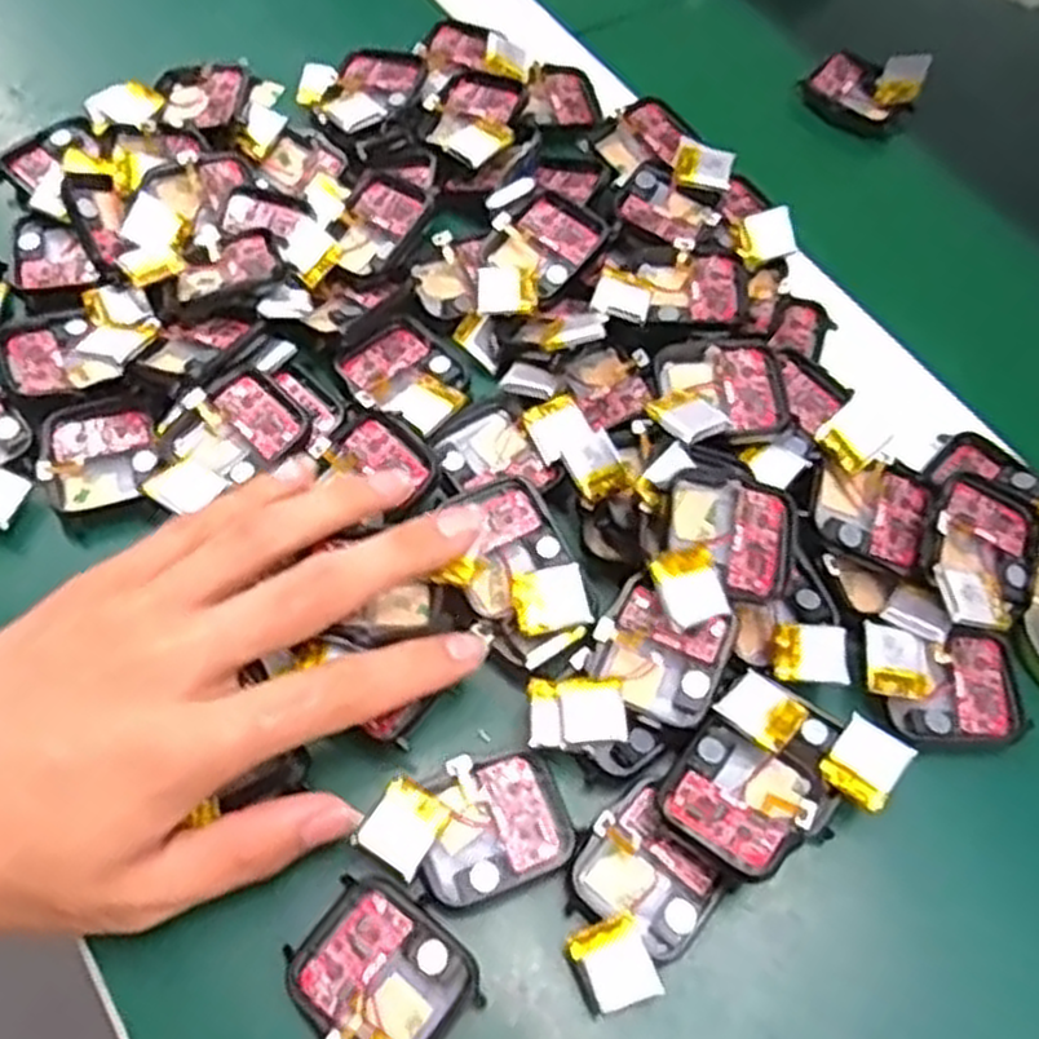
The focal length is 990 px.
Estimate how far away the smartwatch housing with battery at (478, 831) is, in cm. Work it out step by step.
Endpoints: (356, 846), (549, 772)
Real size ≈ 5.8 cm
Size in the image = √((549 - 356)² + (846 - 772)²) = 207 px
Distance = focal length × real size / size in the image = 990 × 5.8 / 207 = 27.7 cm
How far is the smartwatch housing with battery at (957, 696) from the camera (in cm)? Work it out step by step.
Endpoints: (870, 700), (1021, 700)
Real size ≈ 4.6 cm
Size in the image = 1021 - 870 = 151 px
Distance = focal length × real size / size in the image = 990 × 4.6 / 151 = 30.2 cm
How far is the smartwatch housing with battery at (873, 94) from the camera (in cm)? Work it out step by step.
Endpoints: (798, 83), (923, 87)
Real size ≈ 5.6 cm
Size in the image = √((923 - 798)² + (87 - 83)²) = 125 px
Distance = focal length × real size / size in the image = 990 × 5.6 / 125 = 44.4 cm
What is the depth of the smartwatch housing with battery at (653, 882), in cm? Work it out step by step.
Endpoints: (647, 778), (595, 1013)
Real size ≈ 6.6 cm
Size in the image = √((647 - 595)² + (1013 - 778)²) = 241 px
Distance = focal length × real size / size in the image = 990 × 6.6 / 241 = 27.1 cm
